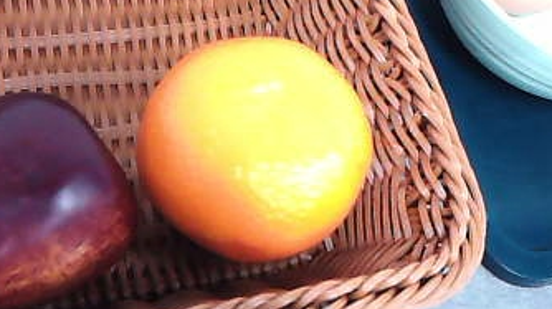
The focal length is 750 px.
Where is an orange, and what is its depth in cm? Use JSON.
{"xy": [253, 134], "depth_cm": 22.8}
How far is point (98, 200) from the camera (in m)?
0.21
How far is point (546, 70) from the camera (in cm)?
30.4
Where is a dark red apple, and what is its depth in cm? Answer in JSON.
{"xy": [12, 205], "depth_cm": 20.0}
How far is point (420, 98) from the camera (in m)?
0.26
